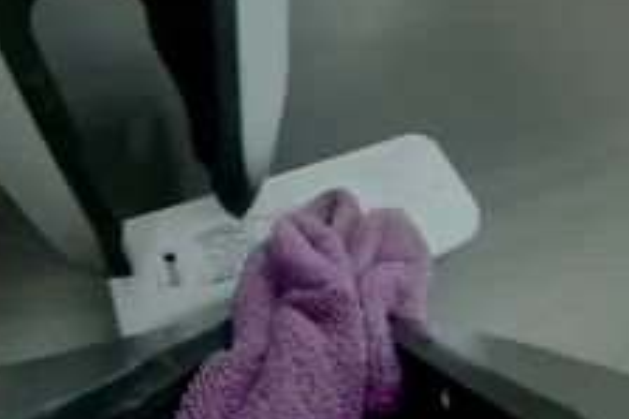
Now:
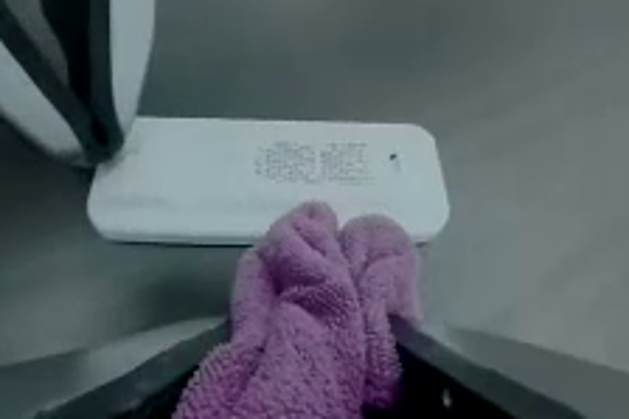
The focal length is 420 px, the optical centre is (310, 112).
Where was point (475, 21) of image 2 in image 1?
[553, 79]
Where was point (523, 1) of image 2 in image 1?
[600, 64]
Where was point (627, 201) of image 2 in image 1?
out of view
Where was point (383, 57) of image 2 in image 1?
[460, 106]
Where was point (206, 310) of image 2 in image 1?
hidden
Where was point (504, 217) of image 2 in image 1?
[563, 289]
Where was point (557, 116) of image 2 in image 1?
[623, 190]
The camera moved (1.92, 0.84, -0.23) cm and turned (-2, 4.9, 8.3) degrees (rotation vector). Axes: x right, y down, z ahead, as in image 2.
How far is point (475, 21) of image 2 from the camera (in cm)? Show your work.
Match in image 1: (553, 79)
Lens distortion: too large to triangulate
Estimated depth ≈ 24.4 cm
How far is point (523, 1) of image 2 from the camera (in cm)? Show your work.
Match in image 1: (600, 64)
Lens distortion: too large to triangulate
Estimated depth ≈ 26.5 cm
